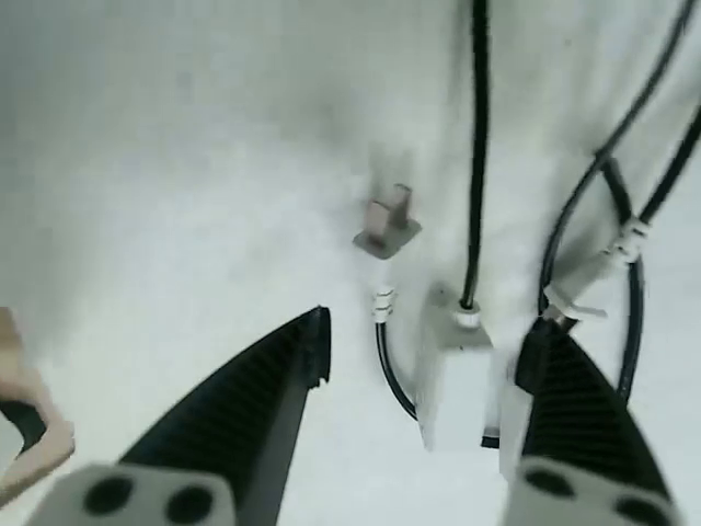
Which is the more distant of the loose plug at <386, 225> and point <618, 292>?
Point <618, 292>.
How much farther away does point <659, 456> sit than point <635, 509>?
About 174 millimeters.
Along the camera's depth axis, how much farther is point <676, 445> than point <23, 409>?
About 61 millimeters.
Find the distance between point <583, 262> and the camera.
About 188 millimeters.
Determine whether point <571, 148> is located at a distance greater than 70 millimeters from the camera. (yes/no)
Yes.
